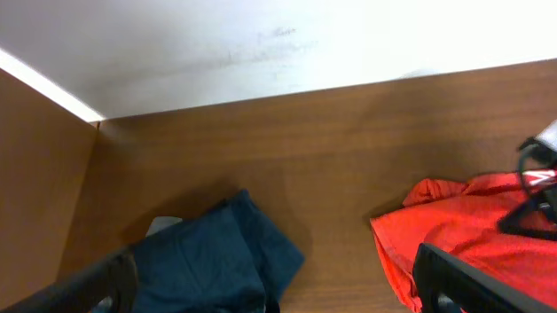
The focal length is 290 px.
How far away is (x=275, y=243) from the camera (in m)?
0.478

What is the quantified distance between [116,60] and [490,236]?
70.9 cm

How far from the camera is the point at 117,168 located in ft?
2.183

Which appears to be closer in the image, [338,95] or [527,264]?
[527,264]

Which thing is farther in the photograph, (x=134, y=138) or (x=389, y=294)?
(x=134, y=138)

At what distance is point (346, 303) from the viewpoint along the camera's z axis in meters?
0.455

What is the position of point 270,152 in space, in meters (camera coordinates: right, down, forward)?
(-0.017, -0.009, 0.595)

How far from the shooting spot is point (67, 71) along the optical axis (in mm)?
574

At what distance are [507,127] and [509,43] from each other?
148mm

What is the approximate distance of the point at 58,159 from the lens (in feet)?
2.027

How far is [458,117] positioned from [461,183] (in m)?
0.134

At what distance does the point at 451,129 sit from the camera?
52.9cm

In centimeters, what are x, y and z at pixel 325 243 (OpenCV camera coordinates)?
(8.2, 15.1, 49.9)

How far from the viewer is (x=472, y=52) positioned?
527 mm

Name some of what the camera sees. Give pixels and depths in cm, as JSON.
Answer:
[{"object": "navy garment", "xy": [206, 255], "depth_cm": 45.5}]

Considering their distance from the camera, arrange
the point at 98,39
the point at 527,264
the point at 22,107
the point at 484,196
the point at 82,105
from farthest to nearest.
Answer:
1. the point at 82,105
2. the point at 22,107
3. the point at 98,39
4. the point at 484,196
5. the point at 527,264

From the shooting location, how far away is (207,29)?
1.578 feet

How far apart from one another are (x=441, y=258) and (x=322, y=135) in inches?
20.05
